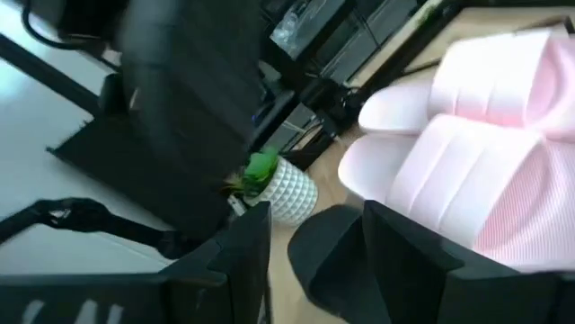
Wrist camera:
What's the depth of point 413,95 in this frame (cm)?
33.5 cm
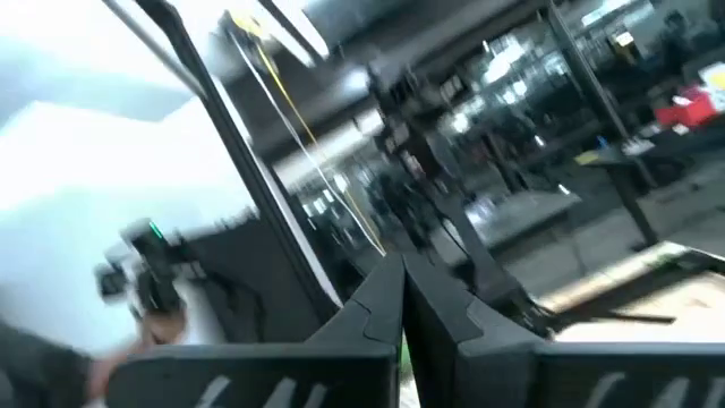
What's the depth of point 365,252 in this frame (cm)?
399.9 cm
